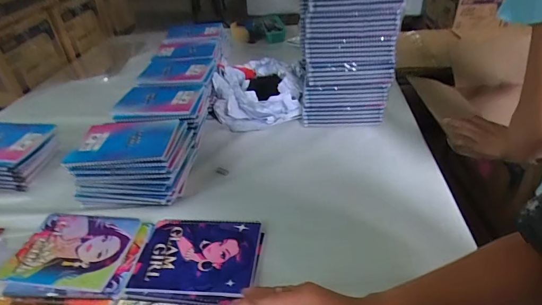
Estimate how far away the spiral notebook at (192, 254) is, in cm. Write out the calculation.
Edges: (139, 256), (256, 263)
True size ≈ 20.0 cm
Size in pixels = √((256 - 139)² + (263 - 256)²) = 117 px
Focal length ≈ 350 px
Distance = focal length · true size / size in pixels = 350 · 20.0 / 117 = 59.8 cm
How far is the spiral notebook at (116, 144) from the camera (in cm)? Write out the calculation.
Edges: (62, 162), (185, 122)
True size ≈ 26.6 cm
Size in pixels = √((185 - 62)² + (162 - 122)²) = 129 px
Distance = focal length · true size / size in pixels = 350 · 26.6 / 129 = 72.2 cm
